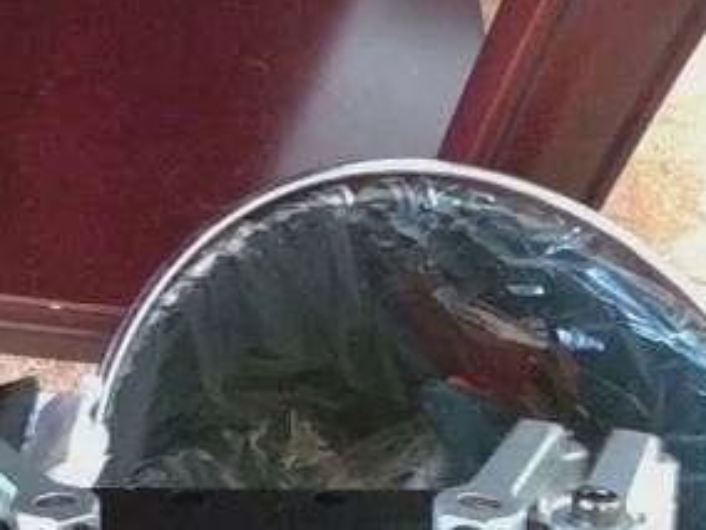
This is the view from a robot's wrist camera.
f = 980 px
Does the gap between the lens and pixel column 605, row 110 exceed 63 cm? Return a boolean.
False
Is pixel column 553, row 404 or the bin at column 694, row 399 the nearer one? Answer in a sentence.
Of pixel column 553, row 404 and the bin at column 694, row 399, the lower depth value goes to the bin at column 694, row 399.
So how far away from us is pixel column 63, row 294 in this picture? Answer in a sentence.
Pixel column 63, row 294 sits 49.1 cm from the camera.
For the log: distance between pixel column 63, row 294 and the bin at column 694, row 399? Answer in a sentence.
Measured in 3D, the distance from pixel column 63, row 294 to the bin at column 694, row 399 is 29.6 cm.
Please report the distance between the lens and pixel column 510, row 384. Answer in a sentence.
In camera coordinates, pixel column 510, row 384 has a depth of 43.3 cm.
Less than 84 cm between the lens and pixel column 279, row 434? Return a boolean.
True
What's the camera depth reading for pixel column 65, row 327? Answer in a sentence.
Looking through the camera, pixel column 65, row 327 is about 51.0 cm away.
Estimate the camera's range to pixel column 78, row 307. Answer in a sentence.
The camera depth at pixel column 78, row 307 is 49.2 cm.
